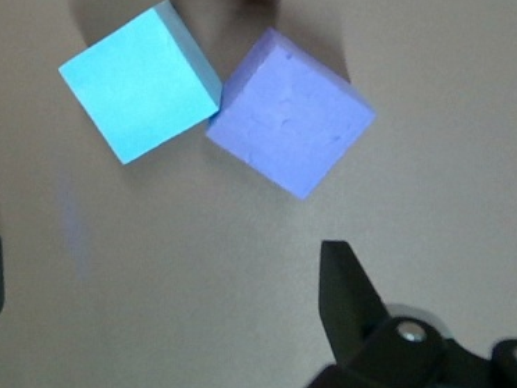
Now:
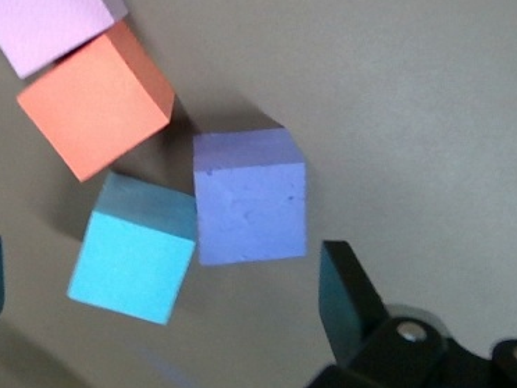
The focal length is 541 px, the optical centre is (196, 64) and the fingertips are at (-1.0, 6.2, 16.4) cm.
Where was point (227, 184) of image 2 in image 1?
[295, 79]
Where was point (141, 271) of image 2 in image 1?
[146, 96]
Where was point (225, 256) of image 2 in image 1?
[234, 145]
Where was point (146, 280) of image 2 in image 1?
[144, 109]
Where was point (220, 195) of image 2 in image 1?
[279, 84]
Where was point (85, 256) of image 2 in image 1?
[106, 43]
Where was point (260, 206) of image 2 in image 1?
[304, 123]
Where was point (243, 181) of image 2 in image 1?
[311, 88]
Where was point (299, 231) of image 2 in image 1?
[320, 172]
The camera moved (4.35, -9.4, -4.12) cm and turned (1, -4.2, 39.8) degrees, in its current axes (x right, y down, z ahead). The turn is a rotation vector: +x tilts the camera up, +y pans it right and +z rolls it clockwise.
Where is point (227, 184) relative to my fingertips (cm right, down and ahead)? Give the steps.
Match in image 1: (295, 79)
Lens distortion: small
Corrected for the turn = (295, 79) rotated by (-1, 4.2, -39.8) degrees = (323, 7)
Shift in y = 7 - 184 = -177 px
Pixels from centre = 7 - 64 = -57 px
Depth = (focal length * move down - pixels from centre * move ahead) / shift = (541 * (-9.4) - (-57) * (-4.12)) / (-177) = (-5085.4 - 234.84) / (-177) = -5320.24 / (-177) = 30.1 cm
Right of the camera = (x - centre x) * depth / focal length = (227 - 196) * 30.1 / 541 = 1.7 cm
Down from the camera = (y - centre y) * depth / focal length = (184 - 64) * 30.1 / 541 = 6.7 cm
Offset = (right, down, depth) - fingertips = (1.7, 6.7, 30.1) - (-1.0, 6.2, 16.4) = (2.7, 0.5, 13.7) cm
Between the fingers? no
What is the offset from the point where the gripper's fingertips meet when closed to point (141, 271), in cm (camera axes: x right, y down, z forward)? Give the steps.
Match in image 1: (146, 96)
Lens distortion: small
Corrected for the turn = (146, 96) rotated by (-1, 4.2, -39.8) degrees = (218, 116)
Shift in y = 116 - 271 = -155 px
Pixels from centre = 116 - 64 = 52 px
Depth = (focal length * move down - pixels from centre * move ahead) / shift = (541 * (-9.4) - 52 * (-4.12)) / (-155) = (-5085.4 - (-214.24)) / (-155) = -4871.16 / (-155) = 31.4 cm
Right of the camera = (x - centre x) * depth / focal length = (141 - 196) * 31.4 / 541 = -3.2 cm
Down from the camera = (y - centre y) * depth / focal length = (271 - 64) * 31.4 / 541 = 12.0 cm
Offset = (right, down, depth) - fingertips = (-3.2, 12.0, 31.4) - (-1.0, 6.2, 16.4) = (-2.2, 5.8, 15.0) cm
Between the fingers? no
